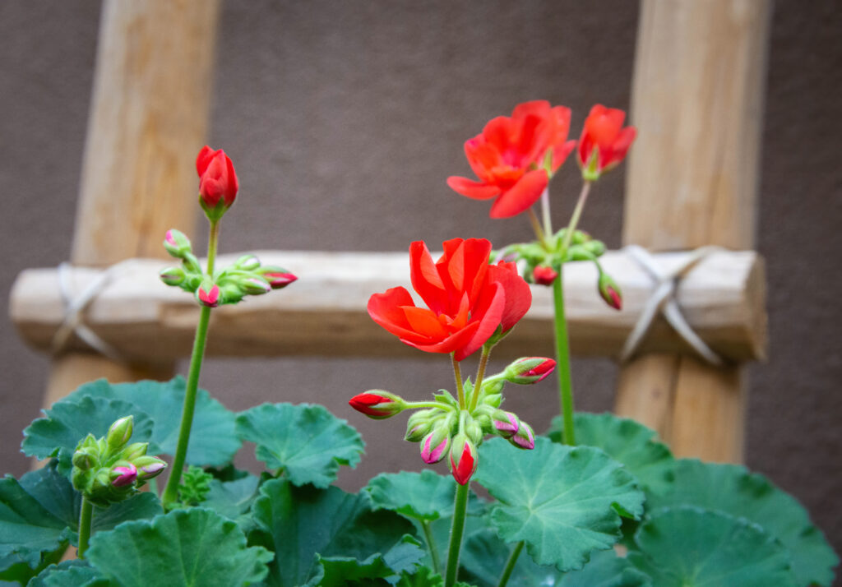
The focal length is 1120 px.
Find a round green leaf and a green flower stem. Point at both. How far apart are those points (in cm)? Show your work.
Round green leaf: at (178, 552), depth ~ 36.7 cm
Green flower stem: at (191, 386), depth ~ 40.7 cm
Difference across the image ~ 5.1 cm
Depth difference = 40.7 - 36.7 = 4.0 cm
Total distance = sqrt(difference across the image**2 + depth difference**2) = sqrt(5.1**2 + 4.0**2) = 6.5 cm
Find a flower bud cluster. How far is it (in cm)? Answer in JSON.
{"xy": [461, 421], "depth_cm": 35.7}
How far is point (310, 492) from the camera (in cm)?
43.0
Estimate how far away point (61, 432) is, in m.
0.423
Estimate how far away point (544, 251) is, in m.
0.485
